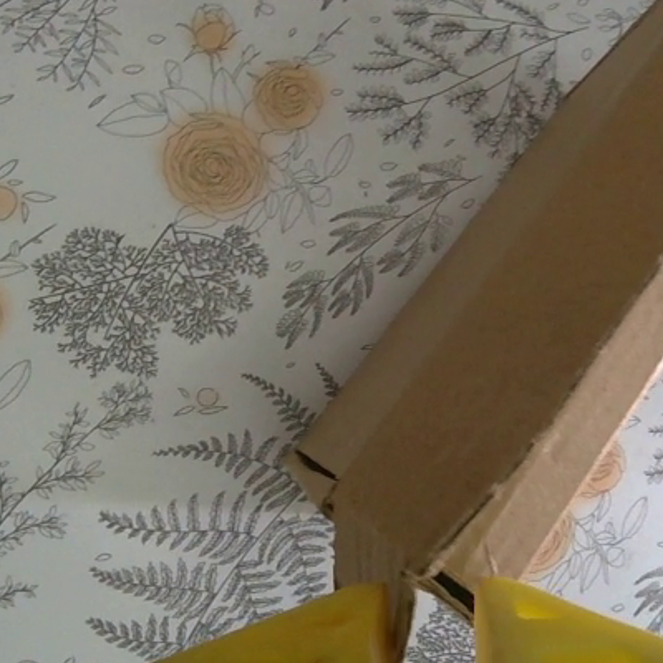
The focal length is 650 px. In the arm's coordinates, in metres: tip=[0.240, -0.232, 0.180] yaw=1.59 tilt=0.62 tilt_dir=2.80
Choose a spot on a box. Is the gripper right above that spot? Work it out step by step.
Box: pixel (536, 387)
Where the gripper would land: (408, 588)
Gap right in the image ≈ 0.027 m
Gap up in the image ≈ 0.035 m
Image right, in the arm's axes = (cos(yaw), sin(yaw)) = (cos(1.59), sin(1.59)) = (-0.019, 1.000)
Image up, in the arm's axes = (-sin(yaw), cos(yaw)) = (-1.000, -0.019)
Move = gap right * image right + gap up * image up = 0.027 * (-0.019, 1.000) + 0.035 * (-1.000, -0.019) = (-0.036, 0.026) m
Goal = tip + move = (0.240, -0.232) + (-0.036, 0.026) = (0.204, -0.206) m
Distance to move = sqrt((-0.036)^2 + 0.026^2) = 0.044 m
Lined up (within 0.02 m)? 0.044 >= 0.02, so no
